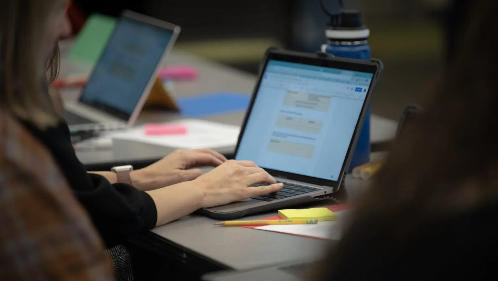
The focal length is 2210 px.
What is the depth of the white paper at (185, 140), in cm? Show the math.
Edge pixels: (112, 134), (239, 133)
True size parallel to the image plane ≈ 23.7 cm
Apparent size = √((239 − 112)² + (134 − 133)²) = 127 px
Distance from the camera = focal length × true size / apparent size = 2210 × 23.7 / 127 = 412.4 cm
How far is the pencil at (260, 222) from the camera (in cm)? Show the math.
Edge pixels: (215, 223), (318, 221)
True size parallel to the image plane ≈ 16.5 cm
Apparent size = √((318 − 215)² + (223 − 221)²) = 103 px
Distance from the camera = focal length × true size / apparent size = 2210 × 16.5 / 103 = 354.0 cm
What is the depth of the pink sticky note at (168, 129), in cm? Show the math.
Edge pixels: (144, 129), (186, 129)
True size parallel to the image plane ≈ 8.1 cm
Apparent size = 186 − 144 = 42 px
Distance from the camera = focal length × true size / apparent size = 2210 × 8.1 / 42 = 426.2 cm
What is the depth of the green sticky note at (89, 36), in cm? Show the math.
Edge pixels: (104, 15), (80, 61)
True size parallel to the image plane ≈ 12.0 cm
Apparent size = √((104 − 80)² + (61 − 15)²) = 52 px
Distance from the camera = focal length × true size / apparent size = 2210 × 12.0 / 52 = 510.0 cm
